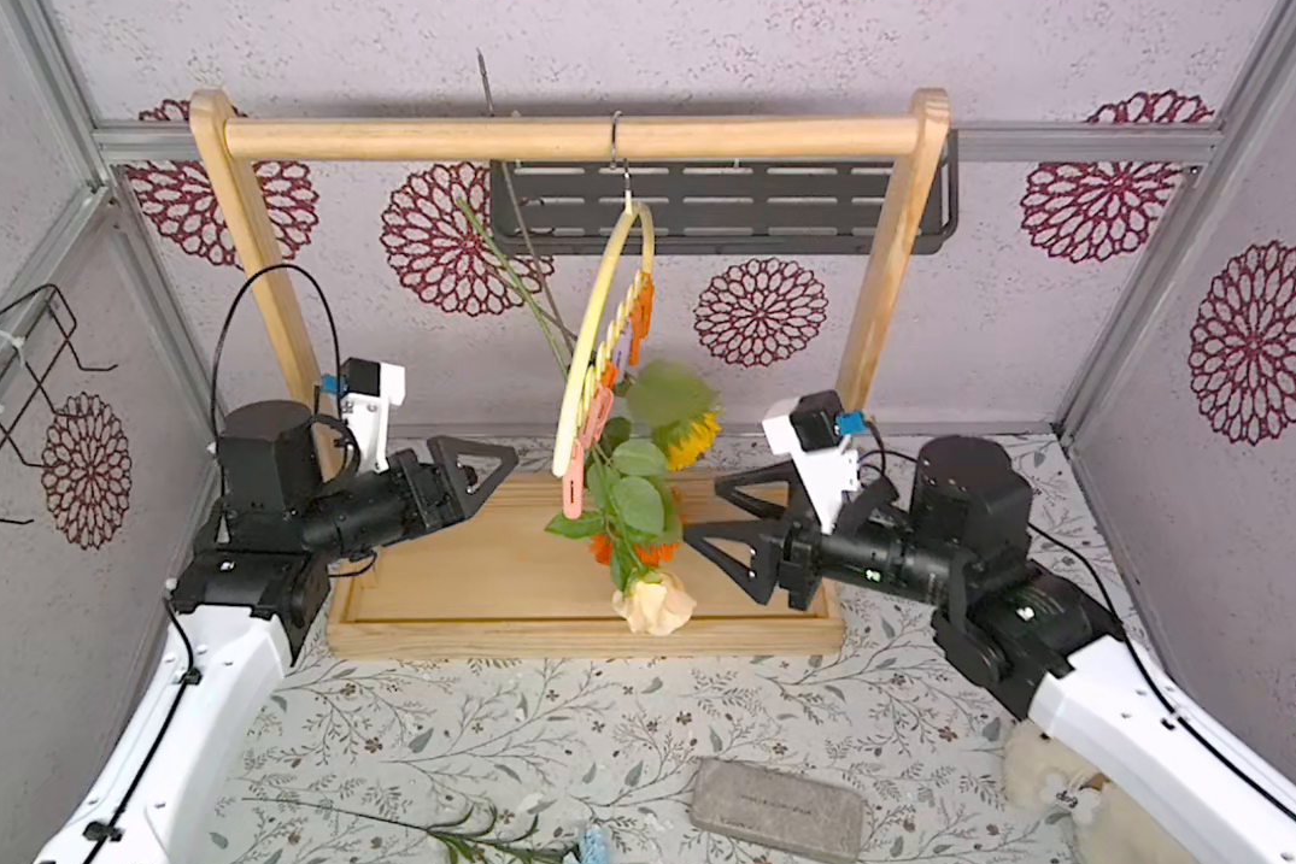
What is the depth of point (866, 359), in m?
0.801
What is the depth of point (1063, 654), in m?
0.524
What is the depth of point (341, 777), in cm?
92.3
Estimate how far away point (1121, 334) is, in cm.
113.6
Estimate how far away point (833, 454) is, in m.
0.591
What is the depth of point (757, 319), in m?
1.160
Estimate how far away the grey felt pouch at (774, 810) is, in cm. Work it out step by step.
Real span ~ 17.8 cm
Opposite edges: (682, 792), (865, 828)
Apparent span = sqrt((865 - 682)**2 + (828 - 792)**2) = 187 px
Focal length ~ 900 px
Depth = focal length * real span / apparent span = 900 * 17.8 / 187 = 85.7 cm
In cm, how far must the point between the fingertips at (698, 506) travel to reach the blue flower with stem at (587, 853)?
35.5
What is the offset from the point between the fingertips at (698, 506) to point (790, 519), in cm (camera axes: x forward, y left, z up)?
-7.1, -5.6, -1.0
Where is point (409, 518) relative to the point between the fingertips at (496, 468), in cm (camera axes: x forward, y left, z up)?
-7.1, 5.8, -4.3
